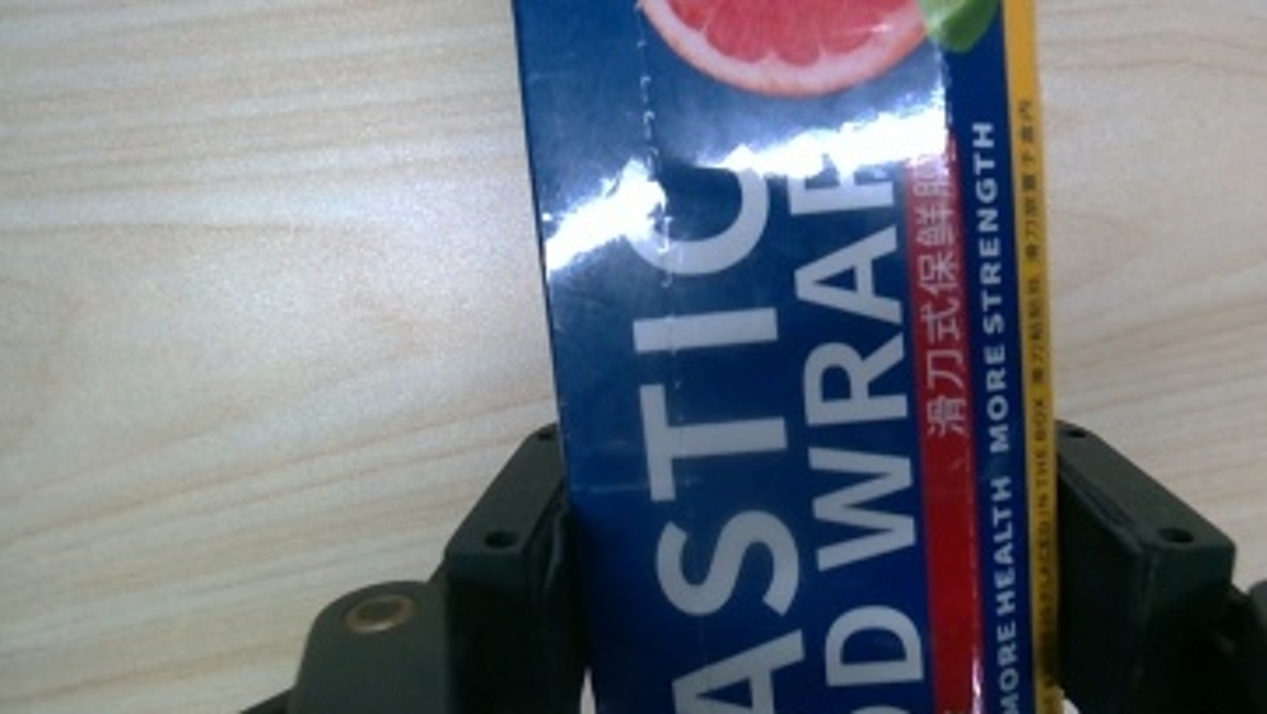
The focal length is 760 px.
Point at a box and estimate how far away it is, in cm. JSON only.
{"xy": [785, 148], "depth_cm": 7.3}
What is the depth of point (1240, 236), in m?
0.132
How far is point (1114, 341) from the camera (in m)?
0.133
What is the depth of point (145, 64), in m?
0.113
